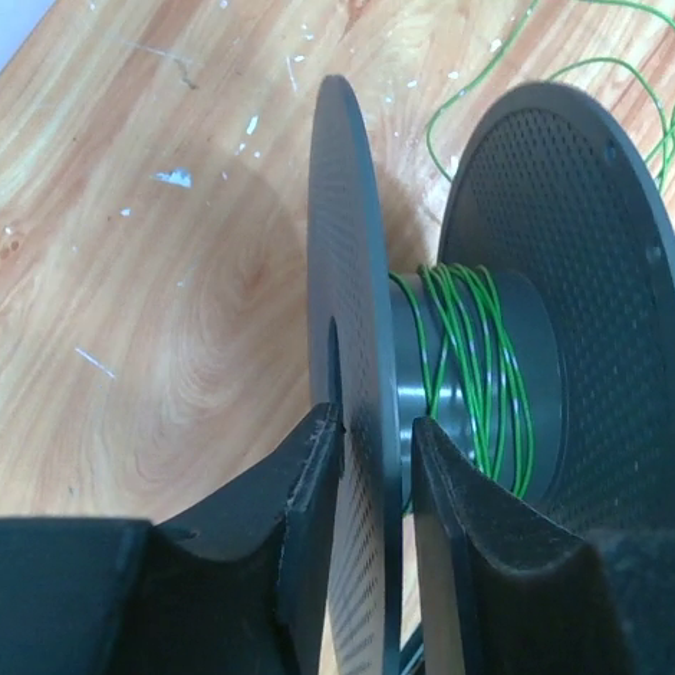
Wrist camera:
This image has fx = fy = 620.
Q1. Tap the spool near (x=555, y=220) on its left side, camera view. Does the spool near (x=555, y=220) end up farther or closer, relative to the disc near (x=351, y=361)?
A1. farther

Q2. Which is nearer the right edge of the frame, the spool near (x=555, y=220) or the disc near (x=351, y=361)?
A2. the spool

